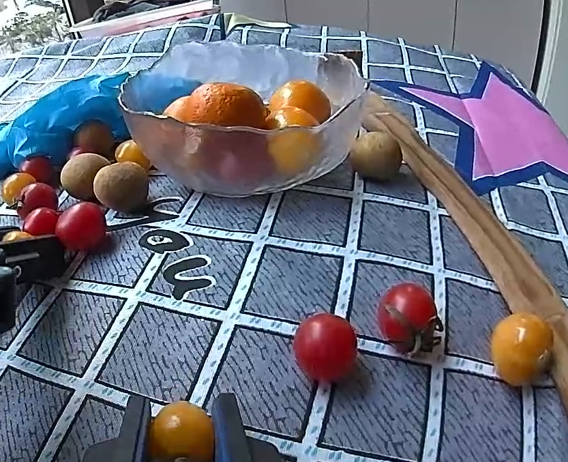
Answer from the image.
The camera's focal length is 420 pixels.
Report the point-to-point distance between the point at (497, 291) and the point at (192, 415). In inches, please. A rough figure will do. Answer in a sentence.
The point at (497, 291) and the point at (192, 415) are 5 inches apart.
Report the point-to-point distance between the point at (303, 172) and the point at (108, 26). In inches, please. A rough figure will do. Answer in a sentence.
The point at (303, 172) and the point at (108, 26) are 33 inches apart.
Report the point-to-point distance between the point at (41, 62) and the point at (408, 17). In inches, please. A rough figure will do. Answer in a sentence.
The point at (41, 62) and the point at (408, 17) are 45 inches apart.
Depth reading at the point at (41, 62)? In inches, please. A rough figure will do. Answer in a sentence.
From where the picture was taken, the point at (41, 62) is about 17 inches away.
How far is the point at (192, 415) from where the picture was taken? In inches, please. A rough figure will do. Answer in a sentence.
The distance from the camera to the point at (192, 415) is 4 inches.
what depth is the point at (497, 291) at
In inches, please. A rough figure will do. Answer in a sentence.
The camera is separated from the point at (497, 291) by 6 inches.
